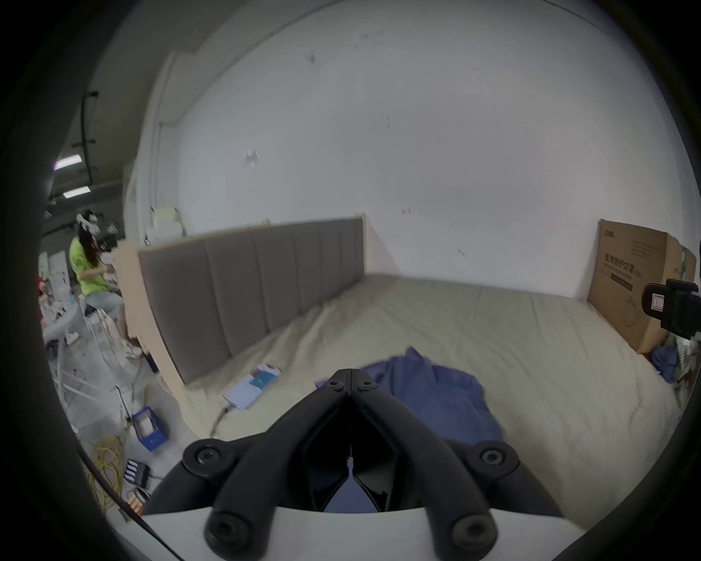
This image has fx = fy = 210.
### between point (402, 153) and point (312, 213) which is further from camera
point (312, 213)

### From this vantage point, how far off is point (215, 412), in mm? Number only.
327

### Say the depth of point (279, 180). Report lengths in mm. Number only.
1475

